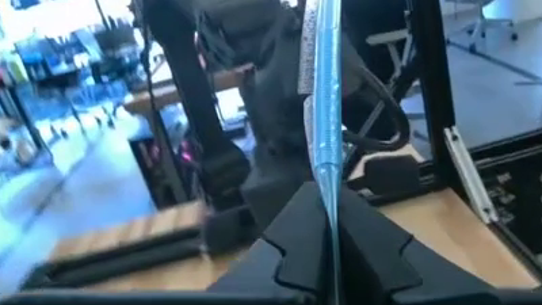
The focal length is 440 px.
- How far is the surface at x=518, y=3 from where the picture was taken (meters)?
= 3.586
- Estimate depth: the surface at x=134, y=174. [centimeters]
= 342.1
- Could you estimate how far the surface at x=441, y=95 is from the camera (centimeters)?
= 64.7
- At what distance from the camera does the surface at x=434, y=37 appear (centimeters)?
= 61.1
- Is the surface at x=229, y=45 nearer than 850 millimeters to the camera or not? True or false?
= True.
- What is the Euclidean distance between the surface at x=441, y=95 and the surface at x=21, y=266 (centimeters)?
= 271.5
